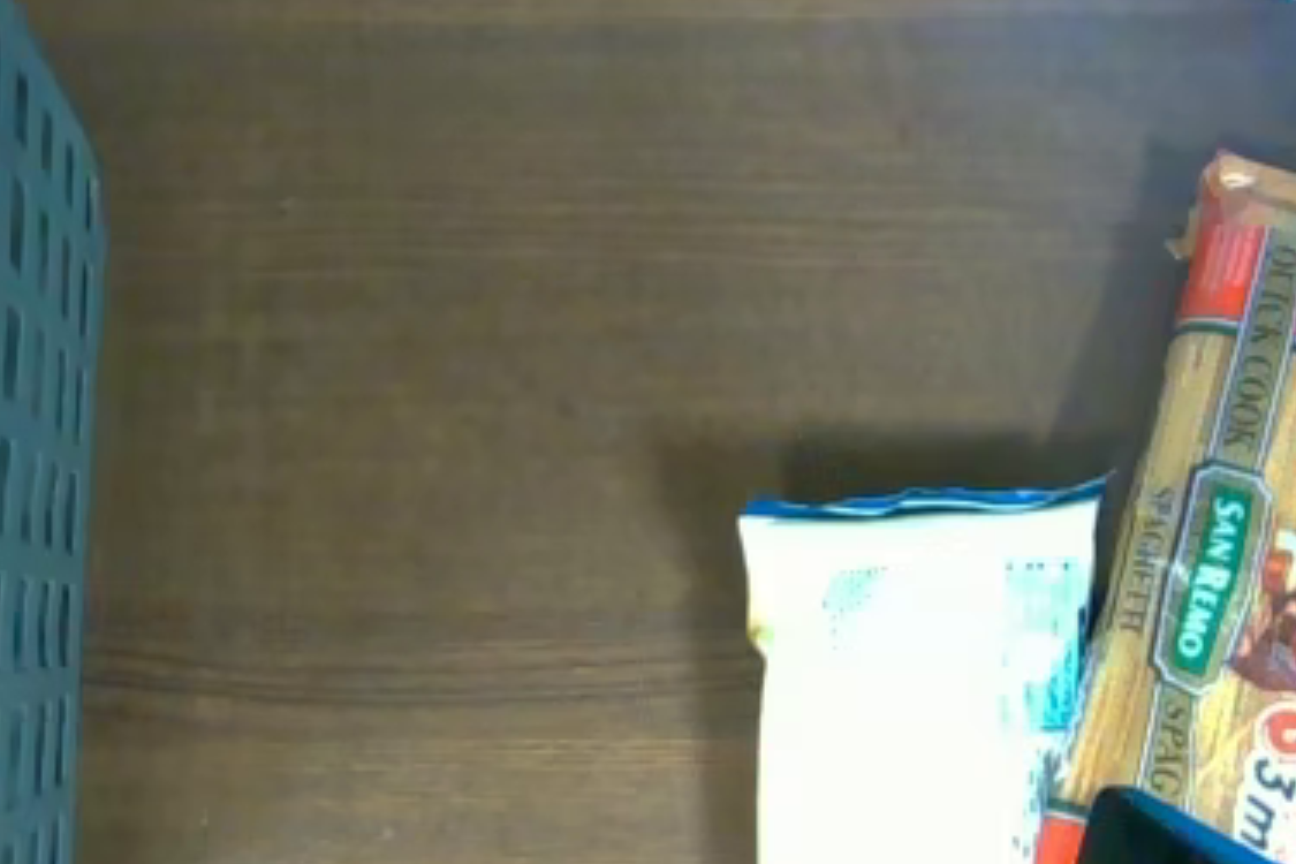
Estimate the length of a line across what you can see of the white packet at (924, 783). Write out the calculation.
True size ≈ 9.6 cm
Endpoints: (763, 787), (1053, 781)
Size in pixels = sqrt((1053 - 763)^2 + (787 - 781)^2) = 290 px
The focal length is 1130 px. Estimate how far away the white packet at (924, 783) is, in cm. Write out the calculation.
Distance from the camera = focal length * true size / size in pixels = 1130 * 9.6 / 290 = 37.4 cm
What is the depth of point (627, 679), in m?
0.412
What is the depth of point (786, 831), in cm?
37.9
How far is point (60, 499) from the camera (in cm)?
38.4
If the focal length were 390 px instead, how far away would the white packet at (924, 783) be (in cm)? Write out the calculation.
Distance from the camera = focal length * true size / size in pixels = 390 * 9.6 / 290 = 12.9 cm
